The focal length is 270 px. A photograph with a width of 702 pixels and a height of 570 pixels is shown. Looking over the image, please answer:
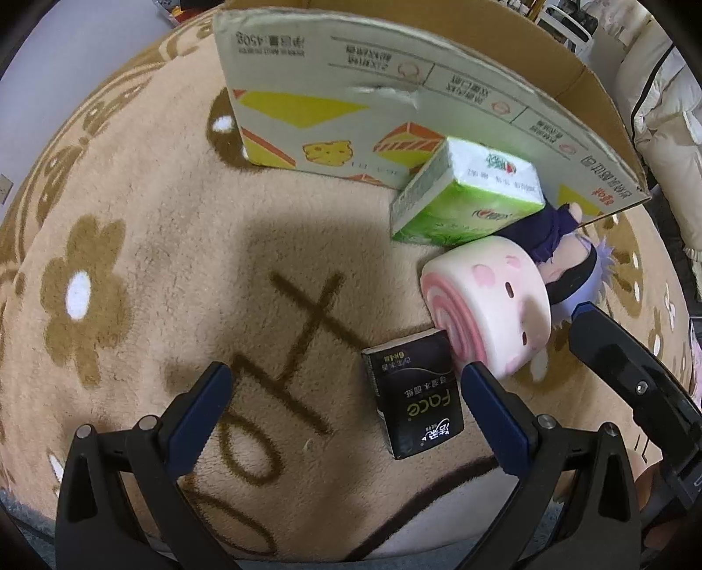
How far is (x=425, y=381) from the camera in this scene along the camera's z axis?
0.427 ft

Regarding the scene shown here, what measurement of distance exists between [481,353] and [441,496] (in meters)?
0.116

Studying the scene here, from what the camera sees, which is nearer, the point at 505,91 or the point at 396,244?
the point at 505,91

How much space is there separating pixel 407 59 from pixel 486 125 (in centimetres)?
4.6

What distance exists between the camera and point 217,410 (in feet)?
0.295

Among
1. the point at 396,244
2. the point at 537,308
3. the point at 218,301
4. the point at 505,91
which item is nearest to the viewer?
the point at 505,91

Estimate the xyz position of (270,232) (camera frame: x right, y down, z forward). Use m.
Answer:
(-0.044, -0.031, 0.150)

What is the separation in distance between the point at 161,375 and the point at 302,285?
101mm

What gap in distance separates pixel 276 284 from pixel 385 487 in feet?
0.463

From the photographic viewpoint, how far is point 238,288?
0.142 metres

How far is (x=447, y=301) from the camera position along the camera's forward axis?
0.129 m

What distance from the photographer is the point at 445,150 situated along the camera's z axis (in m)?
0.093

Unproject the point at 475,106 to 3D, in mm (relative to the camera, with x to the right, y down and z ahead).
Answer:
(50, -70, 80)

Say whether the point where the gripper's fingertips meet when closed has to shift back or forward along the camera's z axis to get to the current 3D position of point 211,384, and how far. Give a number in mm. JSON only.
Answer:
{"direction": "back", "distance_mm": 41}

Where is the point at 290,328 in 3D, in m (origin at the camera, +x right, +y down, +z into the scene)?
(-0.031, 0.023, 0.143)

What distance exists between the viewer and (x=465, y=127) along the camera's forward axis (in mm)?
94

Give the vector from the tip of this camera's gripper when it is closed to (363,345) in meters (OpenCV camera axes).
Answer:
(0.009, -0.002, 0.017)

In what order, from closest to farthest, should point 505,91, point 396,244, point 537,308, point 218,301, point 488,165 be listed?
point 505,91, point 488,165, point 537,308, point 218,301, point 396,244

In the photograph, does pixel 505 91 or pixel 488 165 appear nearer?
pixel 505 91

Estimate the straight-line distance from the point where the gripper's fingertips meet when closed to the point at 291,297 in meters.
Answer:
0.045

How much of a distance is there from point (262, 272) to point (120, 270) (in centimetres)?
10.2

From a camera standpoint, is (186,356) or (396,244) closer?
(186,356)

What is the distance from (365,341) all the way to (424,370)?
36 mm

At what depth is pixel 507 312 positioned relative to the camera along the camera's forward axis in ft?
0.356

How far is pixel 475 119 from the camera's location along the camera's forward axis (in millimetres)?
87

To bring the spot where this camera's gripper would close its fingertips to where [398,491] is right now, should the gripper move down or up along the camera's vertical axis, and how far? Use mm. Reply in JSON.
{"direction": "down", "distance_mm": 96}

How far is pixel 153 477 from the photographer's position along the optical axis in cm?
4.0
